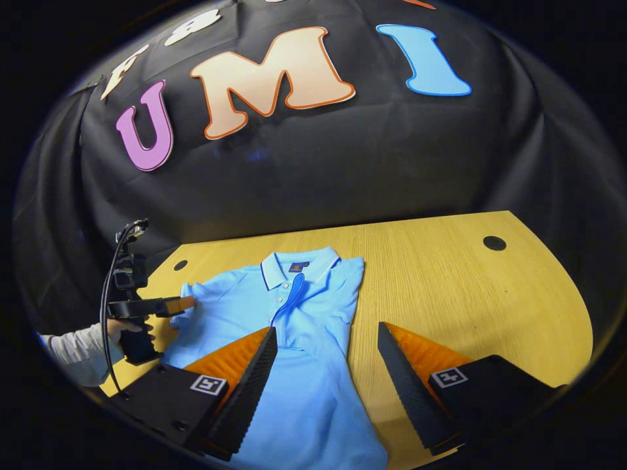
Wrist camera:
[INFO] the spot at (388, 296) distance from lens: 0.301 meters
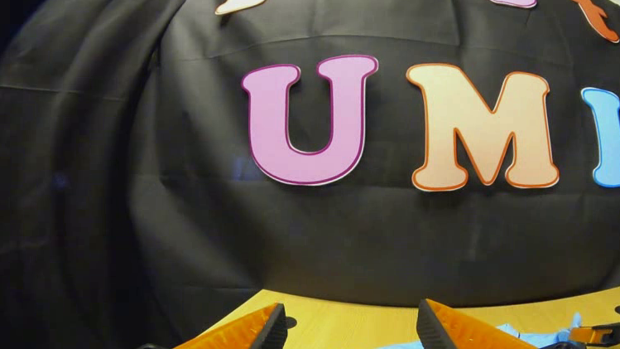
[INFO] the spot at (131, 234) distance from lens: 0.694 meters
